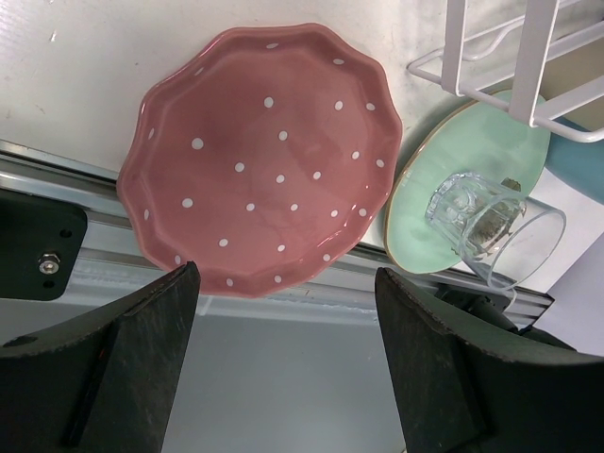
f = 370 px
[INFO] fingertips nearer the mint-green plate at 478,139 or the pink dotted plate at 257,175: The pink dotted plate.
